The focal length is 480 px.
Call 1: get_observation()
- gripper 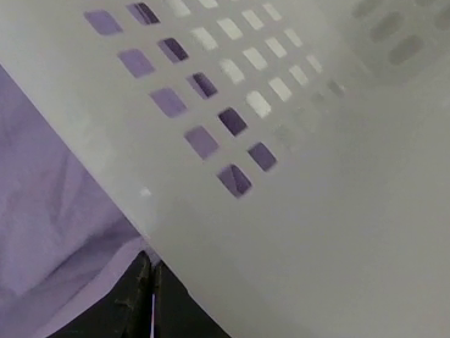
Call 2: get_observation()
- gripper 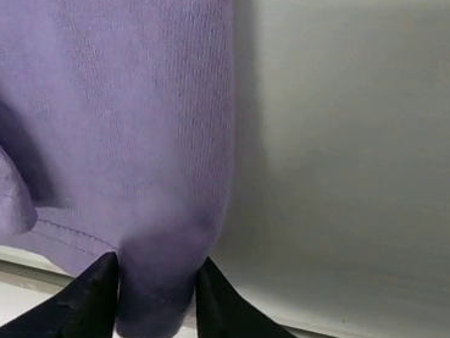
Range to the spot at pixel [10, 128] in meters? 0.132 m
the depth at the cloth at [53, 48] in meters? 0.111 m
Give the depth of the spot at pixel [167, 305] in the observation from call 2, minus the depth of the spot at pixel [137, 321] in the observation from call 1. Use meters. 0.050 m
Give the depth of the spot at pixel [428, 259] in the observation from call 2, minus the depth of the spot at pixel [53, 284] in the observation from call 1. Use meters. -0.101 m
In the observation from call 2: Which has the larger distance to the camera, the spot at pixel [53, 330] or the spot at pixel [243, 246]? the spot at pixel [243, 246]
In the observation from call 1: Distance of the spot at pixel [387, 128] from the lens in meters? 0.180 m
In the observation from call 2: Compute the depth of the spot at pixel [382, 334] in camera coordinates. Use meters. 0.147 m
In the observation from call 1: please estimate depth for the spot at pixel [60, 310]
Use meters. 0.225 m
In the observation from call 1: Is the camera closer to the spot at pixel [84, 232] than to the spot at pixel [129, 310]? nope
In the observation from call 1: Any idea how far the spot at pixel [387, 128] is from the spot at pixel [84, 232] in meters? 0.127 m
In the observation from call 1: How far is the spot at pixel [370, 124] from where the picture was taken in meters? 0.181 m
